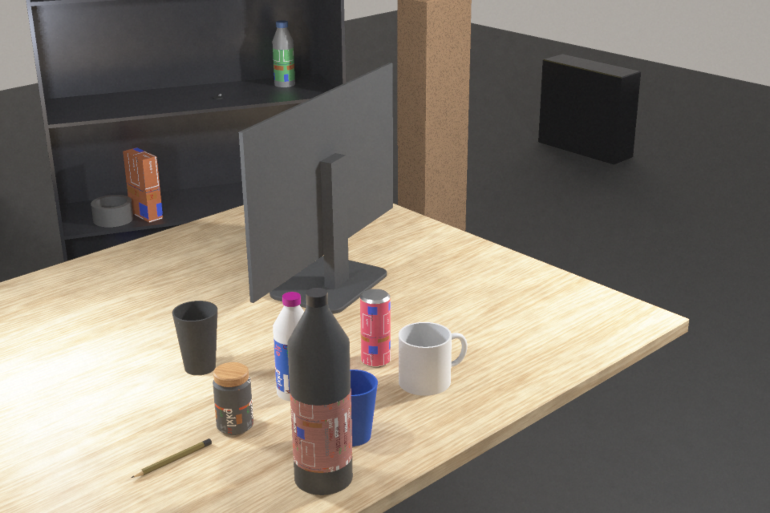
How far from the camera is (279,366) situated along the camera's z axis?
1.79 m

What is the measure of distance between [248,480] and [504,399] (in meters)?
0.46

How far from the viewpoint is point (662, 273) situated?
12.224 ft

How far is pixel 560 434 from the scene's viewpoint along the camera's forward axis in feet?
9.32

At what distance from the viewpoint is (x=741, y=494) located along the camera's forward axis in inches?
102.33

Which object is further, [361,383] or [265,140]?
[265,140]

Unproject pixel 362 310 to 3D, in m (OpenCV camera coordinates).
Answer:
(-0.038, 0.094, 1.868)

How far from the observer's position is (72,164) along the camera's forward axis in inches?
109.33

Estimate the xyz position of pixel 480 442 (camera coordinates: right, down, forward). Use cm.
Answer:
(15.1, 29.6, 170.2)

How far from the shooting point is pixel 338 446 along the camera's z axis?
1.55 metres

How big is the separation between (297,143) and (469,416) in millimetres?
604

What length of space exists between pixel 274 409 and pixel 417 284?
0.53m

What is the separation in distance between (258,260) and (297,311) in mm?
225

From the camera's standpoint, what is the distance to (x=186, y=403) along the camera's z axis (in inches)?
71.04

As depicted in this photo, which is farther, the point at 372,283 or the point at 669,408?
the point at 669,408

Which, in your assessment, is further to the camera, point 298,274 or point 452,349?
point 298,274

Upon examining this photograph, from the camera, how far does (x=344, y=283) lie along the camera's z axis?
2196 millimetres
